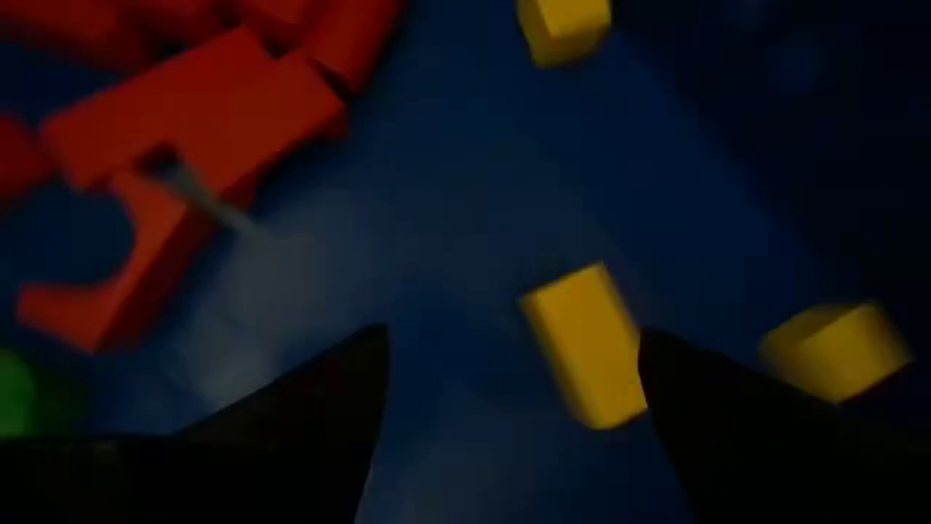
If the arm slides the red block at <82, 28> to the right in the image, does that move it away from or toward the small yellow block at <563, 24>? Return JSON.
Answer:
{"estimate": "toward"}
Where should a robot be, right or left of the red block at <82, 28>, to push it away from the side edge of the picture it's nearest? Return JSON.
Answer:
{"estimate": "left"}
